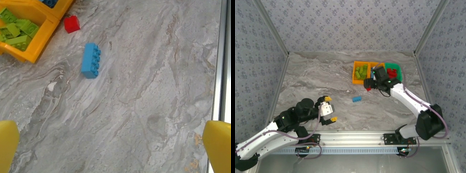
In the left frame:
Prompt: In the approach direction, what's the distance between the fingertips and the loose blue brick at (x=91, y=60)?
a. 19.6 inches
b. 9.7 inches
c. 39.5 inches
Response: b. 9.7 inches

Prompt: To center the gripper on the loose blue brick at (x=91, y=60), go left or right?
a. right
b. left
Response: b. left

